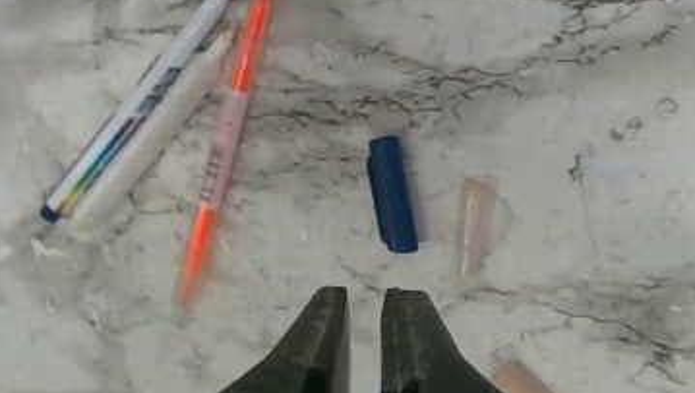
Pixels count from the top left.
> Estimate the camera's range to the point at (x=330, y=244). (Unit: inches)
Around 12.7in.
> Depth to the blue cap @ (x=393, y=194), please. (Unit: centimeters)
Around 29.8cm.
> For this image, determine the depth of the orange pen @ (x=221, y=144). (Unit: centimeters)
Around 31.9cm.
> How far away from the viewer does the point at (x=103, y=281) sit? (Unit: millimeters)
Around 365mm.
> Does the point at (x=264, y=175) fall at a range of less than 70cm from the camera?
Yes.
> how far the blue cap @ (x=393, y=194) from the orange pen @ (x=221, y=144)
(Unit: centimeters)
Around 6.9cm.
